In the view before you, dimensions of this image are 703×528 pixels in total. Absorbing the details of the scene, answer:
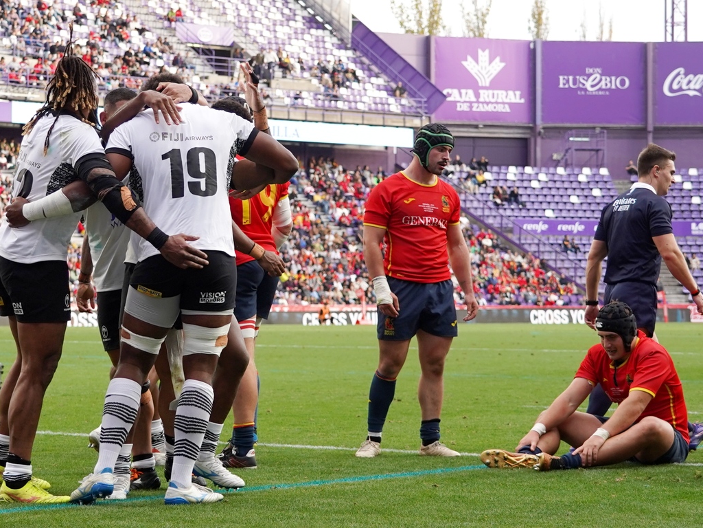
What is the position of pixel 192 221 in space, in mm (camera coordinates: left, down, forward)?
(750, -199, 5073)

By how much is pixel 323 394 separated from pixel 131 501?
22.7 feet

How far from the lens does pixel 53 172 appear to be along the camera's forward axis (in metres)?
5.38

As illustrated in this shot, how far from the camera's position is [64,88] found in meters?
5.38

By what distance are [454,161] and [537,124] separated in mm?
6083

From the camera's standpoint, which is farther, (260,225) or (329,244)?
(329,244)

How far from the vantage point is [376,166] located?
160 feet

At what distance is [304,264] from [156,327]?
33271 mm

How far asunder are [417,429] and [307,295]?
27.9m

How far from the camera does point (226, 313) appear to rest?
205 inches

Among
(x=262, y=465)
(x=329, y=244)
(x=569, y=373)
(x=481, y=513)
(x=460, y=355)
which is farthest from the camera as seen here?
(x=329, y=244)

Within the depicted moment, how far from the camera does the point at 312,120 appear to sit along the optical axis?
4326 centimetres

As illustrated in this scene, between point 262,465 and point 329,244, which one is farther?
point 329,244

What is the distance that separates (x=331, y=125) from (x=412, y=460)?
1475 inches

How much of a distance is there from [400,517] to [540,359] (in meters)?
13.5

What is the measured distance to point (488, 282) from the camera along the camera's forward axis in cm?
4166

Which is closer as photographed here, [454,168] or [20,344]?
[20,344]

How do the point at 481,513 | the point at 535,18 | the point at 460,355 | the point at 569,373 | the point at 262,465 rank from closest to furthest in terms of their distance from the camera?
the point at 481,513
the point at 262,465
the point at 569,373
the point at 460,355
the point at 535,18

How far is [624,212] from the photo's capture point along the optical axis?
308 inches

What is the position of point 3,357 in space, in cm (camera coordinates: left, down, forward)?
(572, 153, 1762)

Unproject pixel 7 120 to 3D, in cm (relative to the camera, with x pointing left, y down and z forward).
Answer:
(1139, -475, 3552)

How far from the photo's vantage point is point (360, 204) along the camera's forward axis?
4351 centimetres

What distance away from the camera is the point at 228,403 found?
19.1 feet
